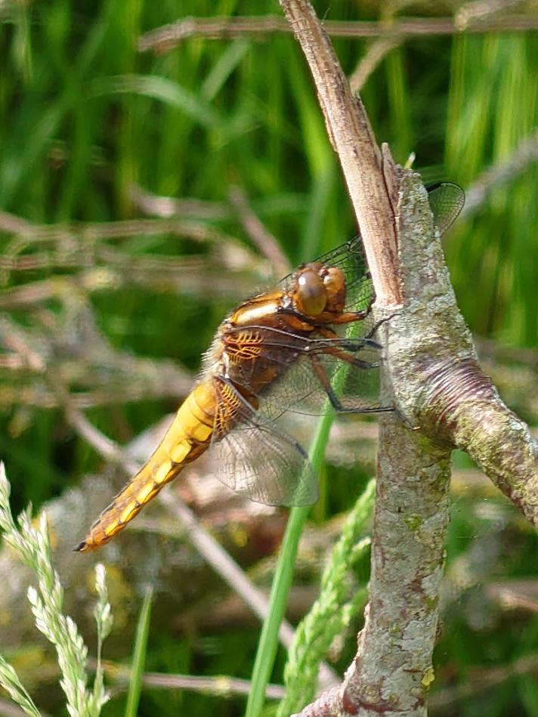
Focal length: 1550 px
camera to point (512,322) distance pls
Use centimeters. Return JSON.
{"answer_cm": 30.8}
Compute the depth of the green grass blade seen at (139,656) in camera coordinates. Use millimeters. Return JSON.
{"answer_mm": 160}
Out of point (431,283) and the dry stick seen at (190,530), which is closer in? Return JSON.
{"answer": "point (431,283)"}
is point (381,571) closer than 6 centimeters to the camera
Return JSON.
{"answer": false}
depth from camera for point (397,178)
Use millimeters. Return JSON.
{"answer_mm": 143}
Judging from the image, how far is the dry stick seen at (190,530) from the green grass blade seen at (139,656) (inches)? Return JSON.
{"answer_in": 3.4}
